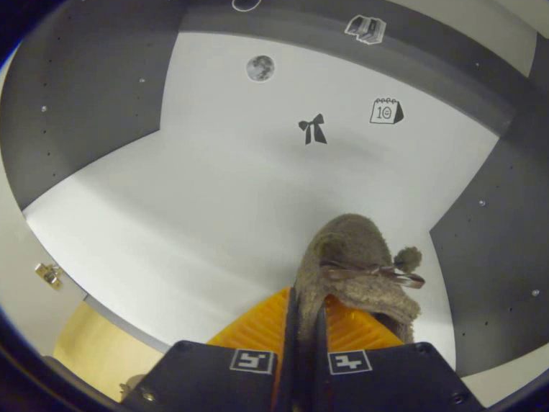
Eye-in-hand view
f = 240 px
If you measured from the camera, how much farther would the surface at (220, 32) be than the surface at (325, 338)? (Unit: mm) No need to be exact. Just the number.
136
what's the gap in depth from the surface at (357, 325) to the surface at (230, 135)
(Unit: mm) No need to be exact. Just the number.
224
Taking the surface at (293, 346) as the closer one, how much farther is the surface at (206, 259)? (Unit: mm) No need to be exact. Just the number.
111
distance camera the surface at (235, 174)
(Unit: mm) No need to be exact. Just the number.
311
